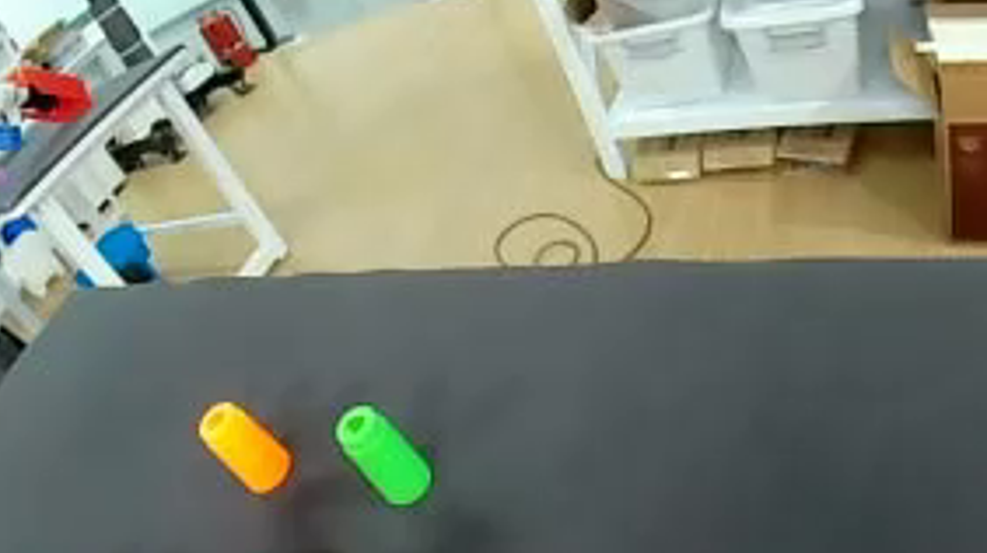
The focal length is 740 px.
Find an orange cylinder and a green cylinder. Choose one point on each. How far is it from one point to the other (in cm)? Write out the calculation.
Orange cylinder: pixel (236, 435), depth ~ 40.6 cm
Green cylinder: pixel (365, 435), depth ~ 35.8 cm
Offset across the image ~ 9.1 cm
Depth offset = 40.6 - 35.8 = 4.8 cm
Straight-line distance = sqrt(offset across the image**2 + depth offset**2) = sqrt(9.1**2 + 4.8**2) = 10.3 cm
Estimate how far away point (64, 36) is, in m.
3.348
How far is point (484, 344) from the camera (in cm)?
44.7
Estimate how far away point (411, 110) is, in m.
2.639
